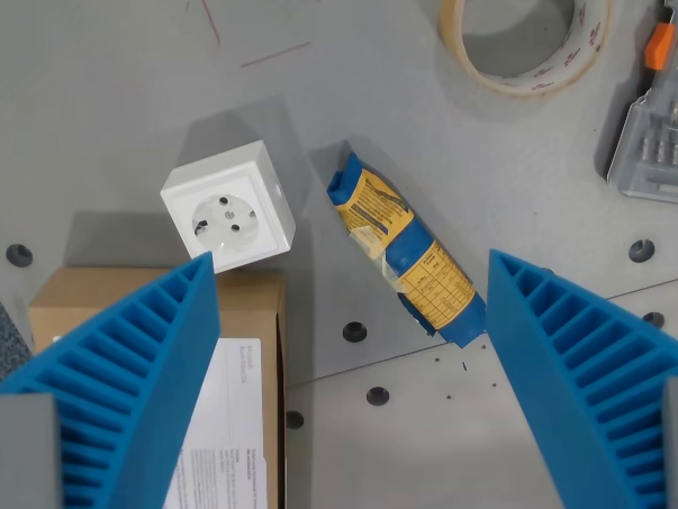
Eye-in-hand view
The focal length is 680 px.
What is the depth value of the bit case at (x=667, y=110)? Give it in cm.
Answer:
Looks like 41.7 cm.
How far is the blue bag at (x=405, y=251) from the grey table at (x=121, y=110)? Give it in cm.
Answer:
Just about 19.9 cm.
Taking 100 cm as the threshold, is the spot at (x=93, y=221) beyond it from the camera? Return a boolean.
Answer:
False
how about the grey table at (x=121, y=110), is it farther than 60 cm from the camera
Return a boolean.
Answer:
False
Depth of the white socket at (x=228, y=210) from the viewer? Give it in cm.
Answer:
Estimated at 42.4 cm.
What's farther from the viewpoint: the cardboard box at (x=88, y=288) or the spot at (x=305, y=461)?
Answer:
That's the spot at (x=305, y=461).
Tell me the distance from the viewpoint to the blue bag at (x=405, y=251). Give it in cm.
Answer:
44.5 cm, roughly.
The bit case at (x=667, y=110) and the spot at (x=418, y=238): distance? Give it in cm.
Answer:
Straight line: 16.9 cm.
